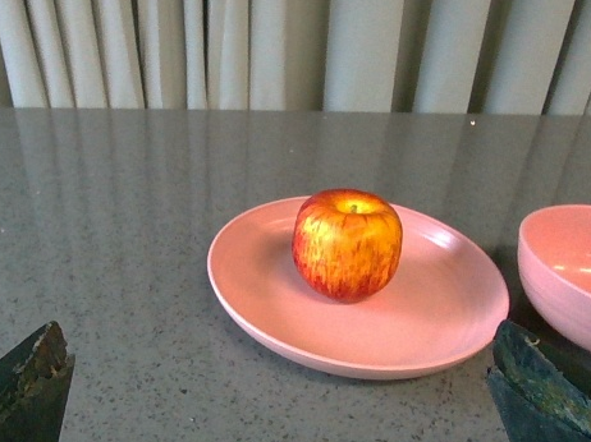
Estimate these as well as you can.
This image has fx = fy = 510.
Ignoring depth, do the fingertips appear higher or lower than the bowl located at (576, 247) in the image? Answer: lower
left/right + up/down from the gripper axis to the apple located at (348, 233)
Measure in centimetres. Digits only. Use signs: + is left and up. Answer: (-6.6, -9.1)
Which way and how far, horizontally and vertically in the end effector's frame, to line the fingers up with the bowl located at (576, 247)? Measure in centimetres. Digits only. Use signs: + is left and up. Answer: (-24.2, -12.6)
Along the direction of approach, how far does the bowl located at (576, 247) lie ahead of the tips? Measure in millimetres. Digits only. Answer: 225
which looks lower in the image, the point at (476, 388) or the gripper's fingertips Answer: the point at (476, 388)
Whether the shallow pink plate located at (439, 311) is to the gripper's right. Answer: yes
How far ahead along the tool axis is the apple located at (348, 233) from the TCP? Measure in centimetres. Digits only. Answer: 18.7
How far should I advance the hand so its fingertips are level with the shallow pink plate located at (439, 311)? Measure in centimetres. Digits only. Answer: 18.2
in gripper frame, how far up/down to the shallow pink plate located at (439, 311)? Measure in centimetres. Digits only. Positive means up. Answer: -14.8
